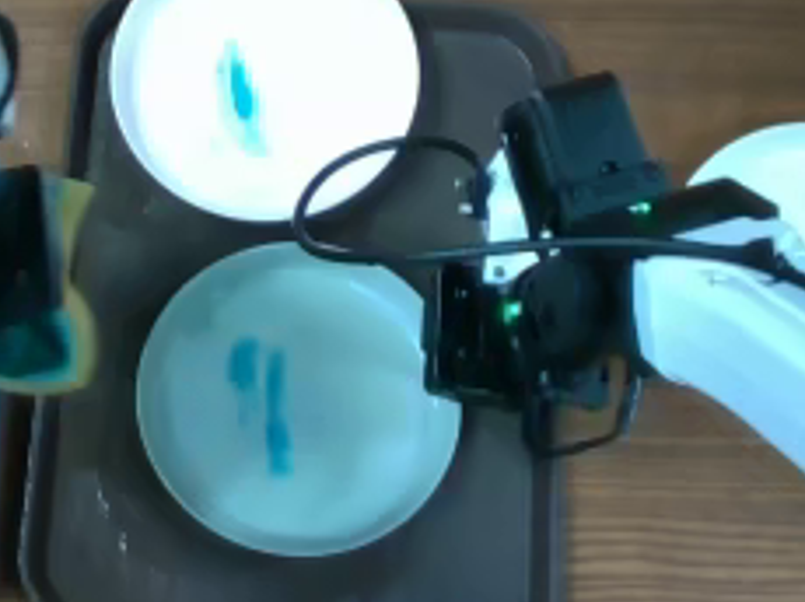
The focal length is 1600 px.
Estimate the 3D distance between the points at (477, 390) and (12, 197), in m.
0.270
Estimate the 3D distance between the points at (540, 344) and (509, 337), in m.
0.025
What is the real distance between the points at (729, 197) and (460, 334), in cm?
18.7
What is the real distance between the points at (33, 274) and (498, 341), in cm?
25.5
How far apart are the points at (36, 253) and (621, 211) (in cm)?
25.1
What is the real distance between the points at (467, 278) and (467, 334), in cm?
3.0
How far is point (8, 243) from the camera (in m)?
0.703
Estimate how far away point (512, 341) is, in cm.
80.1
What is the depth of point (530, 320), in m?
0.784
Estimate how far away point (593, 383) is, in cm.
83.8
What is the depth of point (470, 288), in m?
0.830
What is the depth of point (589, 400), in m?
0.835
